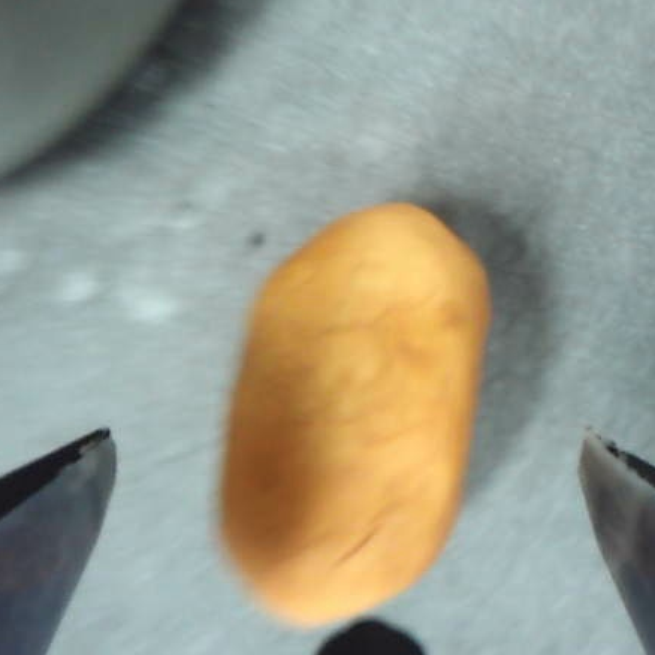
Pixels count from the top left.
the depth at the potato, in centimetres? 13.2
What's the potato's width, in centimetres? 5.1
I'm curious how long the potato is. I need it in centimetres. 8.8
